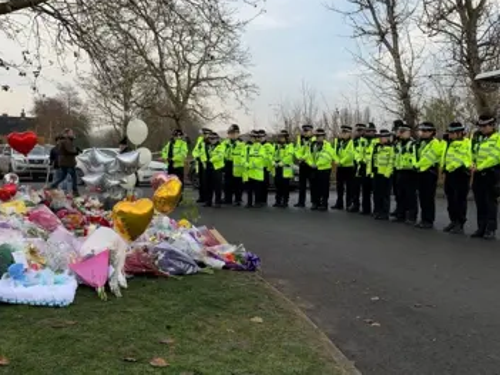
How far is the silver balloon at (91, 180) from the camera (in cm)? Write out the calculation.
Opposite edges: (81, 177), (104, 175)
Physical size ≈ 32.3 cm
Apparent size = √((104 − 81)² + (177 − 175)²) = 23 px
Focal length ≈ 620 px
Distance from the camera = focal length × physical size / apparent size = 620 × 32.3 / 23 = 870.7 cm
